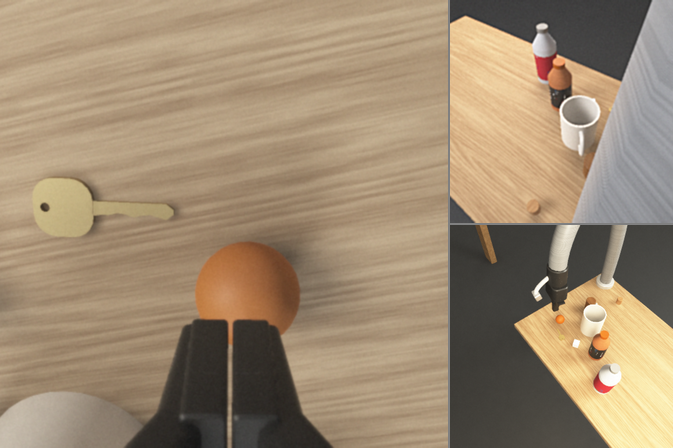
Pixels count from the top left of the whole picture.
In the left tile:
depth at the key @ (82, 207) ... 21cm
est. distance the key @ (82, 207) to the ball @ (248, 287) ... 8cm
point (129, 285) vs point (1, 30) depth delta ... 3cm
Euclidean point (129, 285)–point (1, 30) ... 11cm
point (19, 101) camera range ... 20cm
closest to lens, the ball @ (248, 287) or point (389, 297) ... the ball @ (248, 287)
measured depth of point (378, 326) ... 22cm
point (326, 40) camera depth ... 19cm
